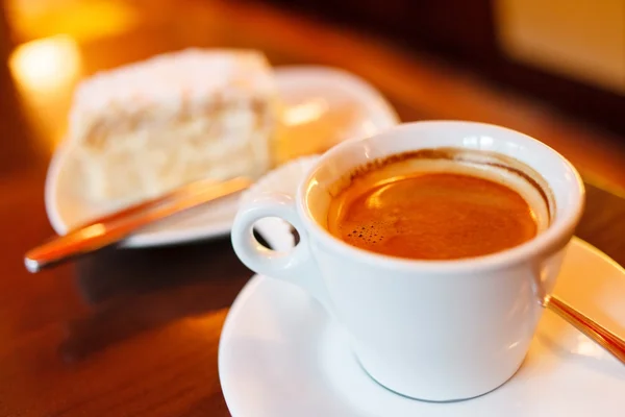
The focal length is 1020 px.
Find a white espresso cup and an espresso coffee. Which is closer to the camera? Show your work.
White espresso cup: pixel (423, 296), depth ~ 27.2 cm
Espresso coffee: pixel (438, 205), depth ~ 32.0 cm
Depths: 27.2 < 32.0
Closer to the camera: white espresso cup
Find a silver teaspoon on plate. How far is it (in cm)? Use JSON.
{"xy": [128, 221], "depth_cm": 38.3}
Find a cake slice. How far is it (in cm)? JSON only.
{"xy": [173, 122], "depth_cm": 44.1}
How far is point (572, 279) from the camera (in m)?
0.320
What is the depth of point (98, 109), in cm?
43.1
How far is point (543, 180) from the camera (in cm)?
30.5
